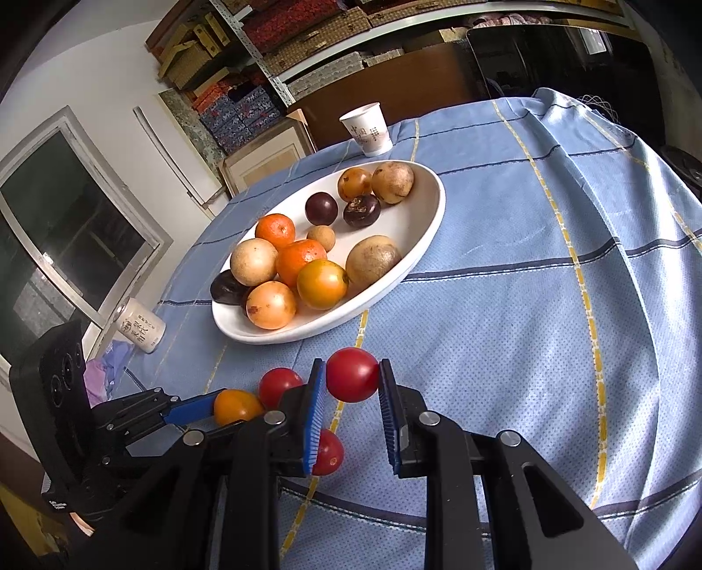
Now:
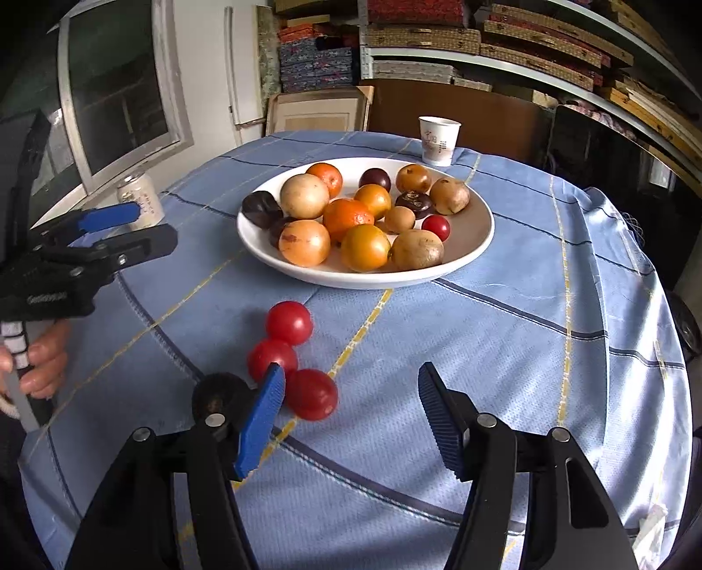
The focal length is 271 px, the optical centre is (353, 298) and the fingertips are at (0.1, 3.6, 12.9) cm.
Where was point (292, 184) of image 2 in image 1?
[235, 258]
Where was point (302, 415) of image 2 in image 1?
[314, 473]
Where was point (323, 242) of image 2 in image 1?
[283, 298]
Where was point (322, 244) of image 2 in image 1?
[283, 300]
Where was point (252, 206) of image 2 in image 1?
[220, 291]
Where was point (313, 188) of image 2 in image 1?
[254, 252]
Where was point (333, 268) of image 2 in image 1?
[305, 317]
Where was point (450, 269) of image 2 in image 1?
[415, 259]
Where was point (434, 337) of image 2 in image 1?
[423, 342]
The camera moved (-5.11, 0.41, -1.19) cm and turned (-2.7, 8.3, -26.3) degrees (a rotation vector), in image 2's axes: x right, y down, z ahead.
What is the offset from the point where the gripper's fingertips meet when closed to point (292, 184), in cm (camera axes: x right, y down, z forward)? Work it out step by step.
Match in image 1: (235, 258)
Lens distortion: small
Corrected for the turn = (235, 258) rotated by (2.7, -8.3, 26.3) degrees = (221, 180)
Shift in x = 221 - 292 = -71 px
Pixels from centre = 221 - 353 = -132 px
Depth = (focal length × move right - pixels from centre × move ahead) / shift = (271 × (-5.11) - (-132) × (-1.19)) / (-71) = (-1384.81 - 157.08) / (-71) = -1541.89 / (-71) = 21.7 cm
Right of the camera ≈ -5.3 cm
Down from the camera ≈ -10.0 cm
From the fingertips = (right, down, depth) - fingertips = (-5.3, -10.0, 21.7) - (0.1, 3.6, 12.9) = (-5.4, -13.6, 8.8) cm
Between the fingers? no
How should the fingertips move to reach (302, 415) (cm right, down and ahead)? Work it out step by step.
Match in image 1: (314, 473)
Lens distortion: too large to triangulate
Depth by eye ≈ 13.4 cm
Right of the camera ≈ -2.7 cm
Down from the camera ≈ 6.3 cm
From the fingertips = (right, down, depth) - fingertips = (-2.7, 6.3, 13.4) - (0.1, 3.6, 12.9) = (-2.8, 2.7, 0.5) cm
Between the fingers? no
